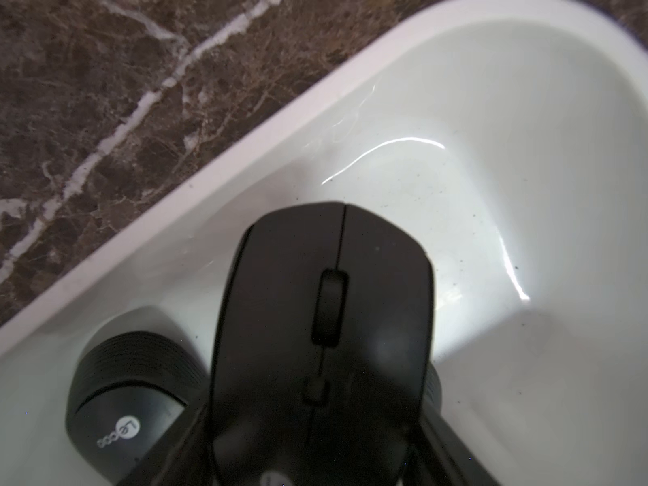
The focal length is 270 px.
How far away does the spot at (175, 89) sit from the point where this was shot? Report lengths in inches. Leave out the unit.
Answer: 4.6
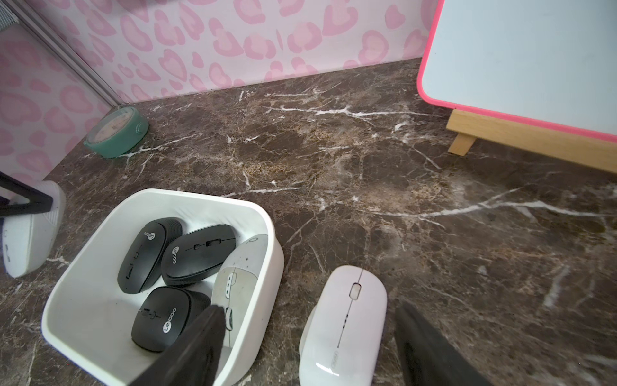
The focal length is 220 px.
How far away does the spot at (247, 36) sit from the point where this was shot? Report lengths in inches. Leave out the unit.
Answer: 18.5
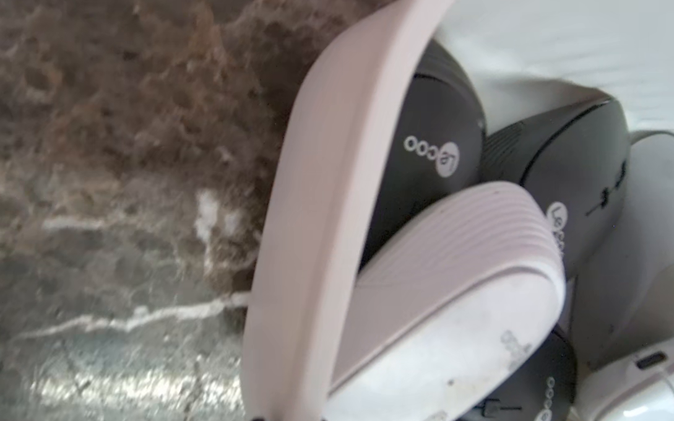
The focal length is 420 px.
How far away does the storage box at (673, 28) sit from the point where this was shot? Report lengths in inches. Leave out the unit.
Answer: 4.9
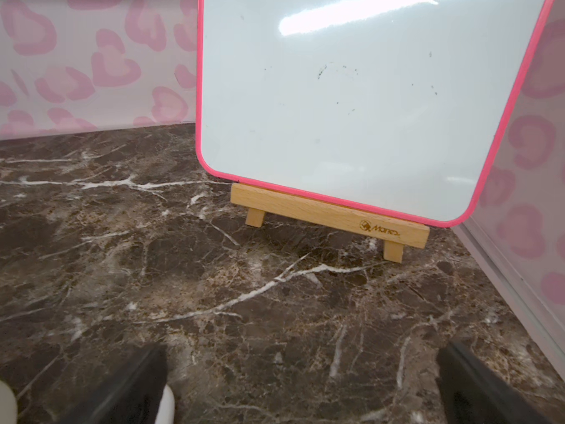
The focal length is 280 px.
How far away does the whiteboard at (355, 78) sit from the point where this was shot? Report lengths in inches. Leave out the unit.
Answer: 9.3
